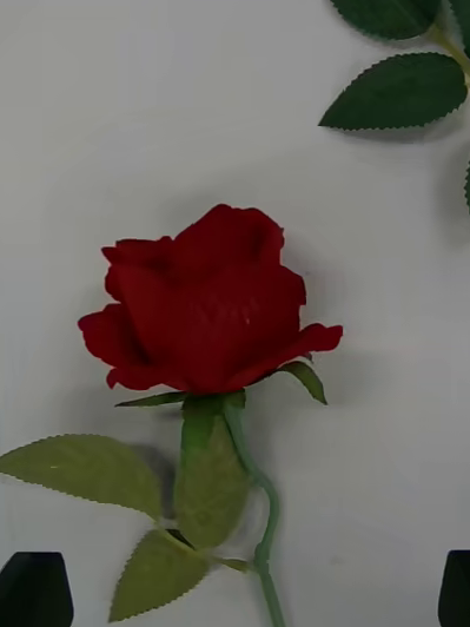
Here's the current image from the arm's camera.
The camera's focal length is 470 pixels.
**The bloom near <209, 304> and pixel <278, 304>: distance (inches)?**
0.9 inches

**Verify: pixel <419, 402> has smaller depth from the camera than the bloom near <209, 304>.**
no

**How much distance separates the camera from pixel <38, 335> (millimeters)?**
218 millimeters

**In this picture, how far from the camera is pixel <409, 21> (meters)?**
0.195 meters

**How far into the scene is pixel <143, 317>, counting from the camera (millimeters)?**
155 millimeters

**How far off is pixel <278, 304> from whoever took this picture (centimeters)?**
15.3 centimeters

